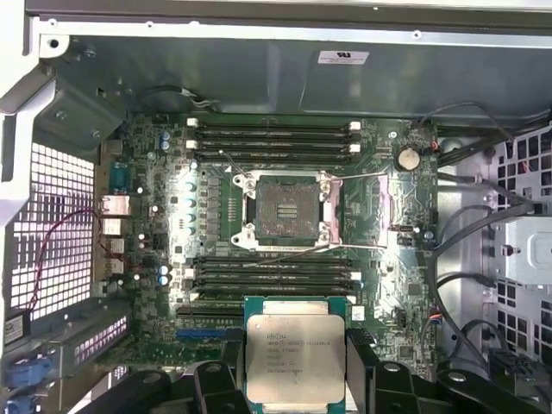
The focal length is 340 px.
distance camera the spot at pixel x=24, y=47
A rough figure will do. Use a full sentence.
Measured from the camera, the spot at pixel x=24, y=47 is 17 cm away.
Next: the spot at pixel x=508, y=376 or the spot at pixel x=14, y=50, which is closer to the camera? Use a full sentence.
Comparing the spot at pixel x=508, y=376 and the spot at pixel x=14, y=50, the smaller distance from the camera belongs to the spot at pixel x=14, y=50.
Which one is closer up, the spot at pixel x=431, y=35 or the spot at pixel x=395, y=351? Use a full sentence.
Out of the spot at pixel x=431, y=35 and the spot at pixel x=395, y=351, closest to the camera is the spot at pixel x=431, y=35.
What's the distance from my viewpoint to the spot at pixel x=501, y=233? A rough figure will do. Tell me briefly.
The spot at pixel x=501, y=233 sits 25 cm from the camera.
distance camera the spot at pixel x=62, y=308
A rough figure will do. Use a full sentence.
The picture puts the spot at pixel x=62, y=308 at a depth of 24 cm.
